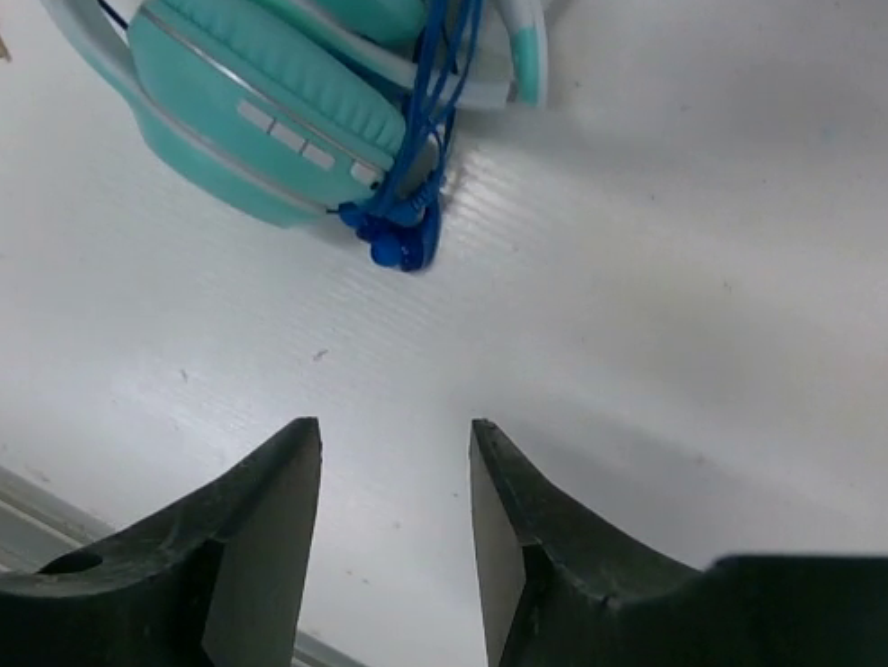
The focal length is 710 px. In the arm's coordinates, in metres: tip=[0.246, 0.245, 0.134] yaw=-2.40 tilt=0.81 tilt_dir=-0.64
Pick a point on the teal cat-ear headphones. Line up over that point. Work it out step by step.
Teal cat-ear headphones: pixel (289, 71)
Going straight down, the gripper lands at: (468, 372)
Error right in the image ≈ -0.039 m
Error up in the image ≈ 0.090 m
Image right, in the arm's axes = (cos(yaw), sin(yaw)) = (cos(-2.40), sin(-2.40)) = (-0.737, -0.675)
Image up, in the arm's axes = (-sin(yaw), cos(yaw)) = (0.675, -0.737)
Move = error right · image right + error up · image up = -0.039 · (-0.737, -0.675) + 0.090 · (0.675, -0.737) = (0.089, -0.040) m
Goal = tip + move = (0.246, 0.245) + (0.089, -0.040) = (0.335, 0.205) m
Length of the move = √(0.089² + (-0.040)²) = 0.098 m
Lined up before moving (within 0.02 m)? 0.098 ≥ 0.02, so no
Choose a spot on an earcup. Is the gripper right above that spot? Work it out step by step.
Earcup: pixel (308, 127)
Going straight down, the gripper lands at: (468, 372)
Error right in the image ≈ -0.035 m
Error up in the image ≈ 0.076 m
Image right, in the arm's axes = (cos(yaw), sin(yaw)) = (cos(-2.40), sin(-2.40)) = (-0.737, -0.675)
Image up, in the arm's axes = (-sin(yaw), cos(yaw)) = (0.675, -0.737)
Move = error right · image right + error up · image up = -0.035 · (-0.737, -0.675) + 0.076 · (0.675, -0.737) = (0.077, -0.032) m
Goal = tip + move = (0.246, 0.245) + (0.077, -0.032) = (0.323, 0.213) m
Length of the move = √(0.077² + (-0.032)²) = 0.083 m
Lined up (within 0.02 m)? 0.083 ≥ 0.02, so no
